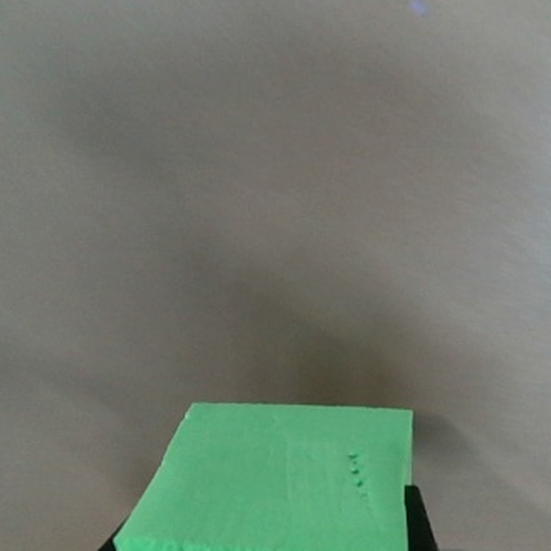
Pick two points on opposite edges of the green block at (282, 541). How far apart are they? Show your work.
Actual size ≈ 5.9 cm
Endpoints: (115, 541), (405, 541)
Apparent size = 405 − 115 = 290 px
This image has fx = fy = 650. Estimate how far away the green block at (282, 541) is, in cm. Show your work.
Distance = focal length × actual size ÷ apparent size = 650 × 5.9 ÷ 290 = 13.2 cm
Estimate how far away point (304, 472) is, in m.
0.16
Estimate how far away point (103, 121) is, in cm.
18.3
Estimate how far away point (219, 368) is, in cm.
19.4
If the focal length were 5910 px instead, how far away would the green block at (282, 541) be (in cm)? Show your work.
Distance = focal length × actual size ÷ apparent size = 5910 × 5.9 ÷ 290 = 120.2 cm
